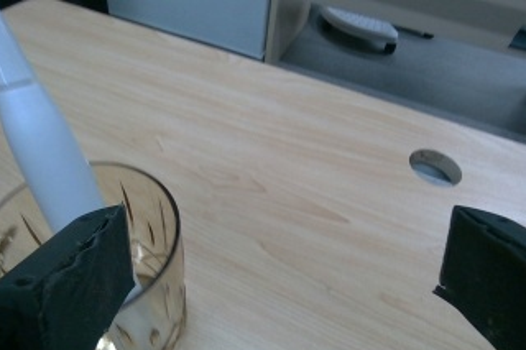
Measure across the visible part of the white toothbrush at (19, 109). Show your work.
Real size ~ 1.8 cm
Endpoints: (0, 119), (47, 95)
Size in pixels = sqrt((47 - 0)**2 + (119 - 95)**2) = 53 px
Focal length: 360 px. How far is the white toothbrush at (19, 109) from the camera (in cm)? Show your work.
Depth = focal length * real size / size in pixels = 360 * 1.8 / 53 = 12.2 cm
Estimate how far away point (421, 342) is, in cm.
22.8
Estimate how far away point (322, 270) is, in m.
0.255
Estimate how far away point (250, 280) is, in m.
0.245
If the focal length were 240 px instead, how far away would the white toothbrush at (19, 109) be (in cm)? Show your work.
Depth = focal length * real size / size in pixels = 240 * 1.8 / 53 = 8.2 cm
